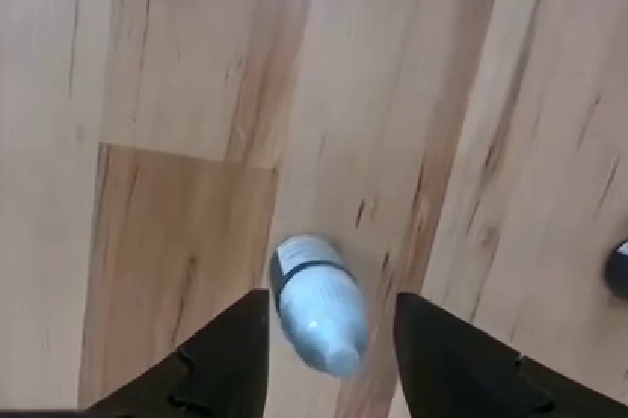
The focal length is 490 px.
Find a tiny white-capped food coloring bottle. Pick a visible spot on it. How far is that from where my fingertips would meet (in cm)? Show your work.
Where the fingertips would meet: at (341, 317), depth ≈ 11.0 cm
Tiny white-capped food coloring bottle: at (316, 304), depth ≈ 9.5 cm
Forward = object depth − fingertip depth = 9.5 − 11.0 = -1.5 cm
Right of the fingertips ≈ -0.6 cm
Down from the fingertips ≈ -0.5 cm
Distance = √(forward² + right² + down²) = √((-1.5)² + (-0.6)² + (-0.5)²) = 1.7 cm
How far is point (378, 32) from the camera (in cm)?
11.6
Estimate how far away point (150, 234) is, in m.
0.122
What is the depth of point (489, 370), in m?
0.070
